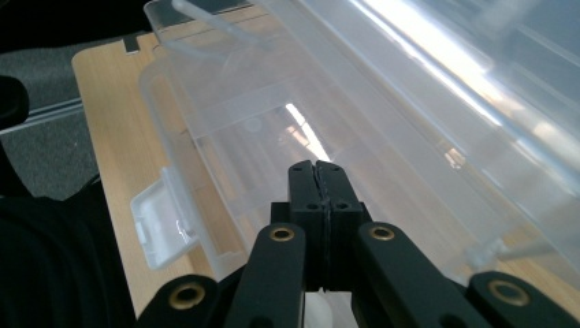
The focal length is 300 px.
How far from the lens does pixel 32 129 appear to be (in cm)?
115.8

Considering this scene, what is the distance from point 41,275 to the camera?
262mm

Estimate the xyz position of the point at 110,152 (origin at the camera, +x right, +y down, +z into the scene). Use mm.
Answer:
(-220, -14, 363)

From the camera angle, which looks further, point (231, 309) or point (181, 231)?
point (181, 231)

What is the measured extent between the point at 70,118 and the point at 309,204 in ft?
4.748

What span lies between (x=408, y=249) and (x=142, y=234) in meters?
0.226

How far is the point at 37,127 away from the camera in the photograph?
116.6cm

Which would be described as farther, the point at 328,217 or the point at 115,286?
the point at 115,286

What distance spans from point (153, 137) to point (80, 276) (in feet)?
0.571

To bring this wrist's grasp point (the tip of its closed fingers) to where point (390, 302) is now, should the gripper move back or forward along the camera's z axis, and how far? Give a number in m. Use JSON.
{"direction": "back", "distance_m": 0.058}

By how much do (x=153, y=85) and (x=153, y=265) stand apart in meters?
0.190

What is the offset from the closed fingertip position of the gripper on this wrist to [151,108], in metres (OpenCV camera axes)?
(-0.137, -0.058, 0.163)

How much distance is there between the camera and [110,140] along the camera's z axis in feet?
1.225

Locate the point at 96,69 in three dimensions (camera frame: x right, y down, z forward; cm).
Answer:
(-29.1, -14.3, 44.5)

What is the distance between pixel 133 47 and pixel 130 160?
22.4cm

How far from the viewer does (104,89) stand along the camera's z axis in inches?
16.61

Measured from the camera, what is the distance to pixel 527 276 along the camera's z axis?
30.1 centimetres

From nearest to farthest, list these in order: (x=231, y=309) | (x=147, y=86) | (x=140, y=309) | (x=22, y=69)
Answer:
(x=231, y=309), (x=140, y=309), (x=147, y=86), (x=22, y=69)

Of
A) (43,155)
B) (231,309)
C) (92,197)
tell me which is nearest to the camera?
(231,309)

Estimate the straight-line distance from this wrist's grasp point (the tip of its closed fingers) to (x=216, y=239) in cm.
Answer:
21.8

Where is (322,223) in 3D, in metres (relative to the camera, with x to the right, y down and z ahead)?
(0.009, 0.016, 0.080)

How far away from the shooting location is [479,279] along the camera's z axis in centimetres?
5.6

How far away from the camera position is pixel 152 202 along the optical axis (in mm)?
252

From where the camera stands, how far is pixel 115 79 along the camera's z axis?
434 mm

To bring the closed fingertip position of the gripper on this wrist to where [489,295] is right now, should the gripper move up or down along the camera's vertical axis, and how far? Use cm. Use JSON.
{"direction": "down", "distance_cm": 1.7}

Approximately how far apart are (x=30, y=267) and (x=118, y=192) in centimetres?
10.1
